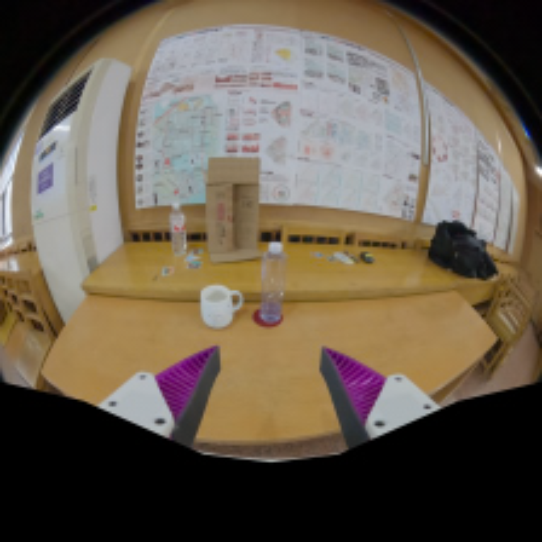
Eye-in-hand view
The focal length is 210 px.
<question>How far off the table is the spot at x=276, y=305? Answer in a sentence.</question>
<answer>Its height is 6.0cm.</answer>
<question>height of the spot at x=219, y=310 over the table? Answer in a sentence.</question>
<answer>It's 7.6cm up.</answer>
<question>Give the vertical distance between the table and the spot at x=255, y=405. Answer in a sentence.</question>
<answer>Its height is 0.0cm.</answer>
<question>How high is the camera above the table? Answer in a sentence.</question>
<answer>The camera is at 42.4cm.</answer>
